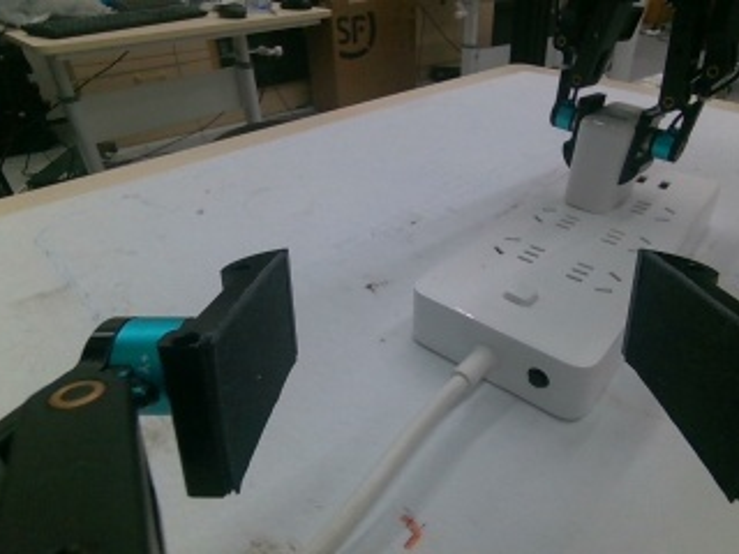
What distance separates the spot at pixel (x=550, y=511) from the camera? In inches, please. 6.4
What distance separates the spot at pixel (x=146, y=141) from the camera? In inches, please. 95.7
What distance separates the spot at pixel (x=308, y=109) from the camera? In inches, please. 110.8
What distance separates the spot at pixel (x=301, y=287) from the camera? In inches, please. 11.1
